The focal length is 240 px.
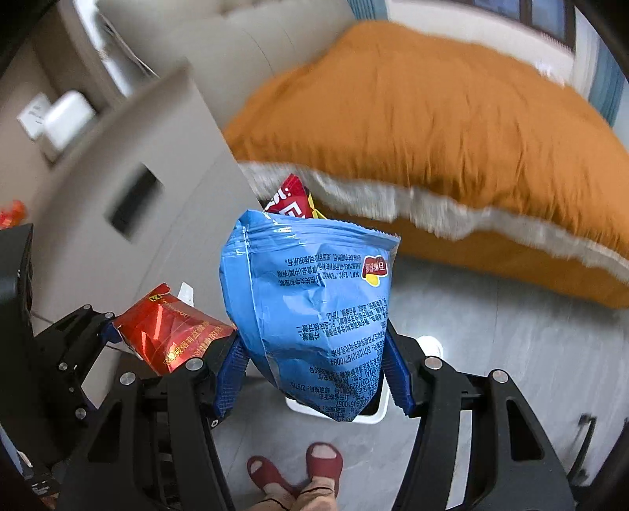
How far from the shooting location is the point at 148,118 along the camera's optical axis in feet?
0.611

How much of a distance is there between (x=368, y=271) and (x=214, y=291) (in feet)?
1.130

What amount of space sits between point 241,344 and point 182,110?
0.289 metres

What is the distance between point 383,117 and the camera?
45.9 centimetres

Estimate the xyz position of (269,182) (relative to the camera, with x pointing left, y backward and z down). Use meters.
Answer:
(0.104, -0.544, -0.179)

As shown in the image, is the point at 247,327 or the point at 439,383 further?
the point at 247,327

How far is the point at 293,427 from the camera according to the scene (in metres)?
0.649

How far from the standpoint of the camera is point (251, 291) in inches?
3.28

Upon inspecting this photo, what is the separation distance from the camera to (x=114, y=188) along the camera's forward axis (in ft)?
0.582

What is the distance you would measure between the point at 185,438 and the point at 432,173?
510 mm

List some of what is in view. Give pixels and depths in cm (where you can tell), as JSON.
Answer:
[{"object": "crinkled blue chip bag", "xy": [310, 299], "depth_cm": 8.1}, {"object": "red wrapper", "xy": [289, 198]}, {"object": "carton", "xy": [169, 335], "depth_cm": 11.5}, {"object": "white bin", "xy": [430, 345], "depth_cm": 68.9}]

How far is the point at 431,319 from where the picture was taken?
0.733 metres

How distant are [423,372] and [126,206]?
28.7 cm

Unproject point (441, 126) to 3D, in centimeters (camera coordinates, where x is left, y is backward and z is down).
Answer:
(-28.5, -42.4, -29.3)

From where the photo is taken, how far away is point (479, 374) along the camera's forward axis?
59.6cm

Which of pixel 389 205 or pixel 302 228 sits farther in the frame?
pixel 389 205

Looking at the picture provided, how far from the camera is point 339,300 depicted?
0.082 meters

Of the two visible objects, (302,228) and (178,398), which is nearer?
(178,398)
